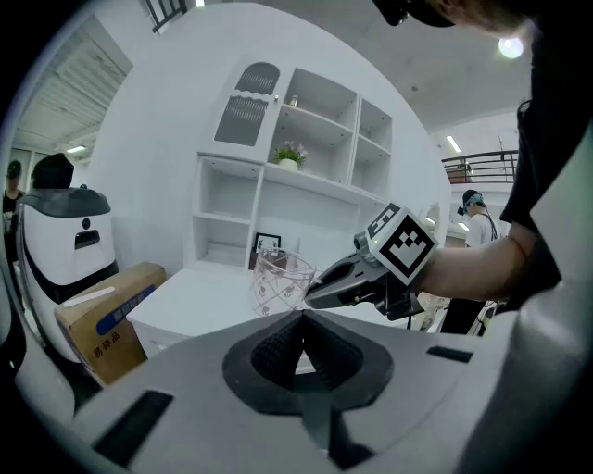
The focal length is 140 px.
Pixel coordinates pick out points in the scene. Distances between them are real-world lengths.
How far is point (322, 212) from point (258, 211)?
0.41 m

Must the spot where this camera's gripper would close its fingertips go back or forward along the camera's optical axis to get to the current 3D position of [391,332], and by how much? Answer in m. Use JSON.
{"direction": "back", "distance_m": 0.049}

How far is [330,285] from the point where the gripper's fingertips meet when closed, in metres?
0.10

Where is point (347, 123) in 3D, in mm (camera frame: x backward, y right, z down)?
(-655, 288, -670)

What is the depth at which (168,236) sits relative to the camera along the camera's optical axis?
67.4cm

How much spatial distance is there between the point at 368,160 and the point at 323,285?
3.211ft

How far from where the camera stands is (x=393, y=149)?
0.69 m

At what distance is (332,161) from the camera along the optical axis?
795 mm

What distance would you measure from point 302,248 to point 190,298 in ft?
2.19

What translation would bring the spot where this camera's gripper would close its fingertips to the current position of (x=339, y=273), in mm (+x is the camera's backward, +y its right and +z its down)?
(-114, 60, 6)

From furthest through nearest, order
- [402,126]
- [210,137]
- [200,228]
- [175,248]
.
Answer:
[402,126]
[175,248]
[200,228]
[210,137]

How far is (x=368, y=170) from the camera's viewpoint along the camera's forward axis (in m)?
0.87

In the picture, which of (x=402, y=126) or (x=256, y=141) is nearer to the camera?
(x=256, y=141)

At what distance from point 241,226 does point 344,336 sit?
82.2cm

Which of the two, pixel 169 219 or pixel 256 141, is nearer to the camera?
pixel 256 141

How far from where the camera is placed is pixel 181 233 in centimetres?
69.5

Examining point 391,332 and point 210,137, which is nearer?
point 391,332

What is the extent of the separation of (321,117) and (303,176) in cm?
32.9

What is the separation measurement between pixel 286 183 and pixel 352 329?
0.82m

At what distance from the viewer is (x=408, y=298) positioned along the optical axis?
14.6 centimetres

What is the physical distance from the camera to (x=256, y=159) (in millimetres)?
515

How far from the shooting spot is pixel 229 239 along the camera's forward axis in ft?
2.57

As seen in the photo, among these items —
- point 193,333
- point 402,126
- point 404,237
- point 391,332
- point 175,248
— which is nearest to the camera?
point 391,332

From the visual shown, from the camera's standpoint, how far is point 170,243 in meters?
0.69

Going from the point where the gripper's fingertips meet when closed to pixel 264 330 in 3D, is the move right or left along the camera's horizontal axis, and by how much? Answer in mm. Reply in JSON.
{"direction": "left", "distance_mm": 28}

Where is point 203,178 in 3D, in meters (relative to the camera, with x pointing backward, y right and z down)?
(-0.527, -0.425, -0.269)

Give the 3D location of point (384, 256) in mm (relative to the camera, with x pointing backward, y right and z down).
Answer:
(-136, 92, 20)
